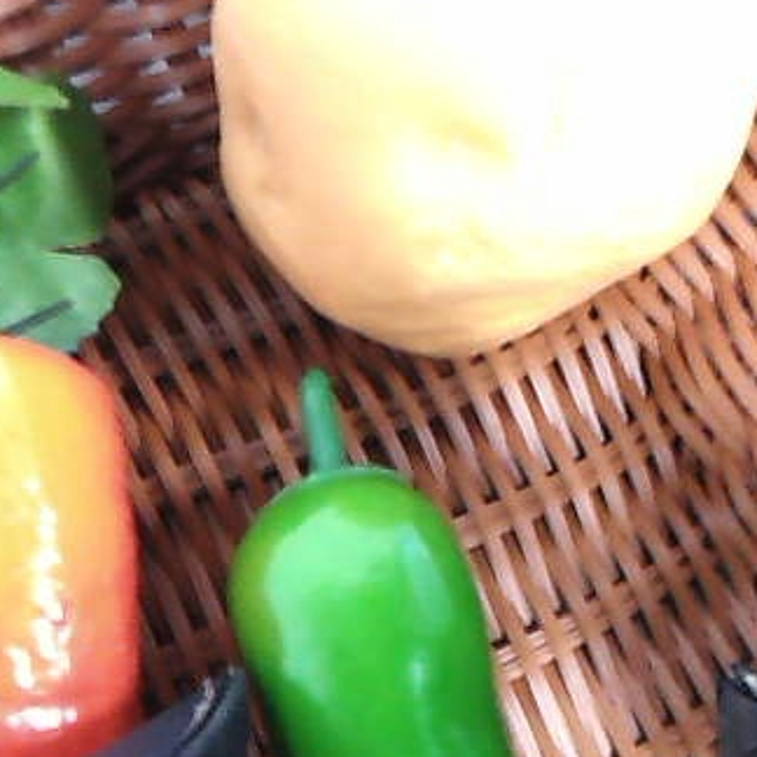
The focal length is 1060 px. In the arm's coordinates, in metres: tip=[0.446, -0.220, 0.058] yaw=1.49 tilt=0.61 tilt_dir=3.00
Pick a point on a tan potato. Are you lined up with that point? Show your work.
Tan potato: at (505, 103)
Where the gripper would land, going straight down: (486, 704)
Gap right in the image ≈ 0.001 m
Gap up in the image ≈ 0.059 m
Image right, in the arm's axes = (cos(yaw), sin(yaw)) = (cos(1.49), sin(1.49)) = (0.081, 0.997)
Image up, in the arm's axes = (-sin(yaw), cos(yaw)) = (-0.997, 0.081)
Move = gap right × image right + gap up × image up = 0.001 × (0.081, 0.997) + 0.059 × (-0.997, 0.081) = (-0.059, 0.006) m
Target = tip + move = (0.446, -0.220) + (-0.059, 0.006) = (0.387, -0.214) m
Distance to move = √((-0.059)² + 0.006²) = 0.059 m
Lined up (within 0.02 m)? 0.059 ≥ 0.02, so no
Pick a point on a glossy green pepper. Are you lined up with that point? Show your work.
Glossy green pepper: at (403, 746)
Where the gripper would land, going straight down: (486, 704)
Gap right in the image ≈ -0.010 m
Gap up in the image ≈ -0.005 m
Image right, in the arm's axes = (cos(yaw), sin(yaw)) = (cos(1.49), sin(1.49)) = (0.081, 0.997)
Image up, in the arm's axes = (-sin(yaw), cos(yaw)) = (-0.997, 0.081)
Move = gap right × image right + gap up × image up = -0.010 × (0.081, 0.997) + (-0.005) × (-0.997, 0.081) = (0.004, -0.010) m
Target = tip + move = (0.446, -0.220) + (0.004, -0.010) = (0.450, -0.230) m
Distance to move = √(0.004² + (-0.010)²) = 0.011 m
Lined up (within 0.02 m)? 0.011 < 0.02, so yes
